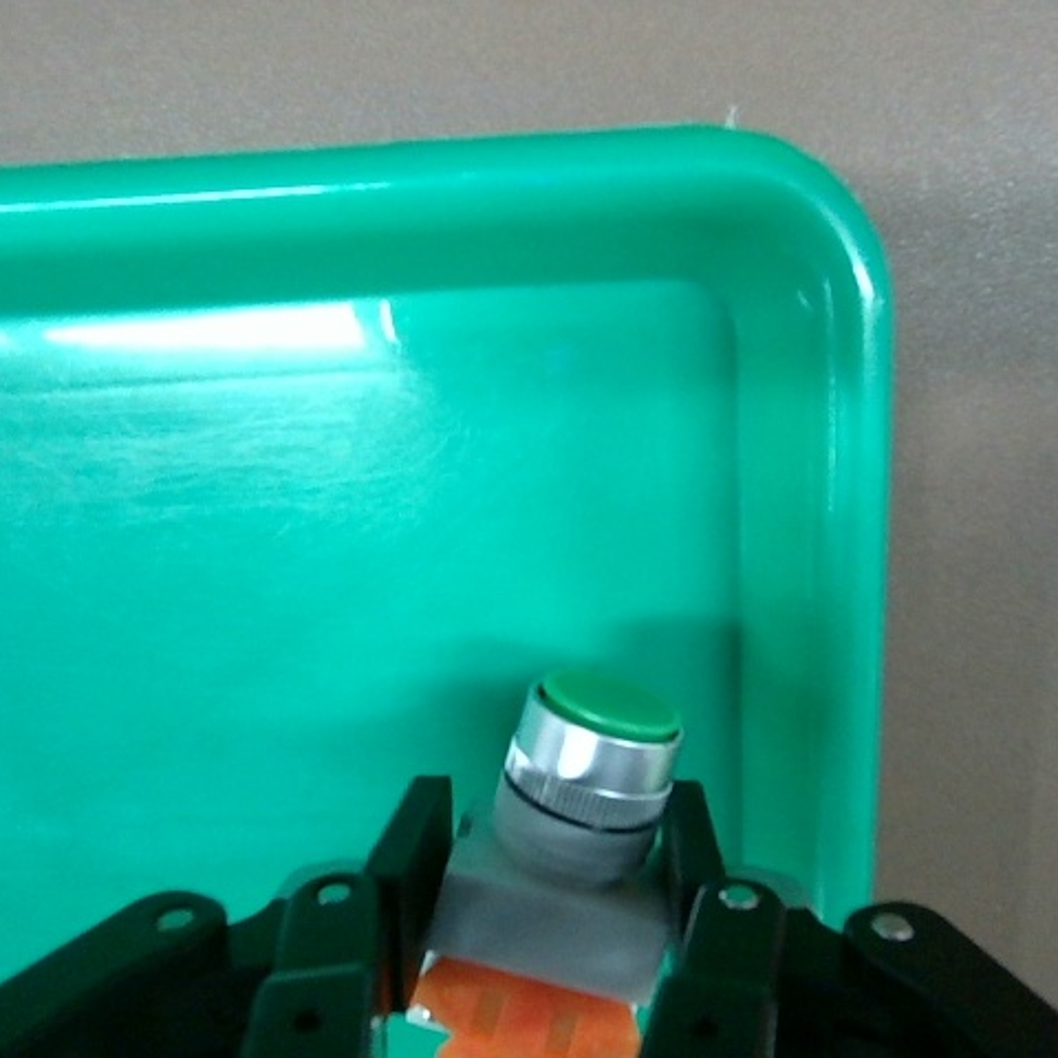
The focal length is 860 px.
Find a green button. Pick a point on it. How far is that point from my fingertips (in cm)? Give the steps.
Where the fingertips would meet: pixel (555, 861), depth ≈ 16.4 cm
Green button: pixel (598, 704), depth ≈ 14.3 cm
Forward = object depth - fingertip depth = 14.3 - 16.4 = -2.1 cm
Right of the fingertips ≈ 0.9 cm
Down from the fingertips ≈ -3.5 cm
Total distance = √(forward² + right² + down²) = √((-2.1)² + 0.9² + (-3.5)²) = 4.2 cm
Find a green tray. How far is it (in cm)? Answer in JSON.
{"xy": [305, 450], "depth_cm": 16.1}
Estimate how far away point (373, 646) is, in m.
0.17
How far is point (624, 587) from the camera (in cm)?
17.0
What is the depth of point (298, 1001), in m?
0.09
